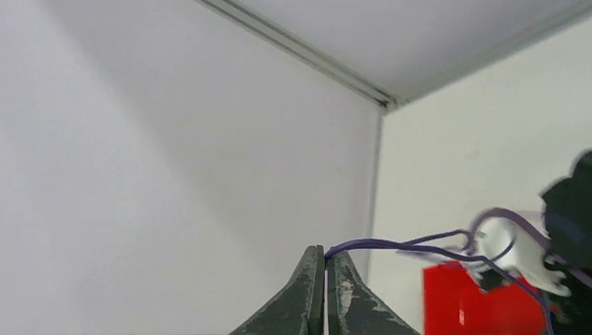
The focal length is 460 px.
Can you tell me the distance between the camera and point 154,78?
79.1cm

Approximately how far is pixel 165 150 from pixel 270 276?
28.0cm

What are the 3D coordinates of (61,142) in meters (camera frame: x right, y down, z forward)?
(-0.336, -0.035, 0.685)

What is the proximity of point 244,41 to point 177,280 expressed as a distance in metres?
0.47

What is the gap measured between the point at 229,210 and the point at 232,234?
4.2 cm

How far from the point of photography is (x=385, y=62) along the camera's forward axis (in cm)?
96.2

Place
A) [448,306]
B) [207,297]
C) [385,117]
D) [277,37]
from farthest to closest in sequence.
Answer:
[385,117] > [277,37] > [207,297] > [448,306]

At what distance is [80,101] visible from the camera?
0.72 metres

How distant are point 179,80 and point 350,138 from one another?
1.248 ft

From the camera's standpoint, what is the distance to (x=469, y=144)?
78.2 cm

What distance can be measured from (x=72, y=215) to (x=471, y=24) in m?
0.74

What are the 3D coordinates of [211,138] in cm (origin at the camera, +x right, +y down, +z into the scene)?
(-14.6, -5.0, 81.7)

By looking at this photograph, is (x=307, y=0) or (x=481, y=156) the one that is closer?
(x=481, y=156)

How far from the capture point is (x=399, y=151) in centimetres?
93.8

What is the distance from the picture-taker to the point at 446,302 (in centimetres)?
66.5

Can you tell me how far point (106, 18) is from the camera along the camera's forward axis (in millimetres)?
776

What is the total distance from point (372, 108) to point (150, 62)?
19.79 inches

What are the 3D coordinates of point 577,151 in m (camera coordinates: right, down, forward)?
(0.397, -0.023, 0.608)

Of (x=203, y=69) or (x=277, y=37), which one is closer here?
(x=203, y=69)

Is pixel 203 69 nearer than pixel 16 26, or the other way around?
pixel 16 26

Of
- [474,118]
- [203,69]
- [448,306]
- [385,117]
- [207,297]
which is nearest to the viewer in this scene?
[448,306]

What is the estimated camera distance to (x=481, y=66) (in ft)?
2.79

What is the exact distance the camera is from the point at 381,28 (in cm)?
88.2
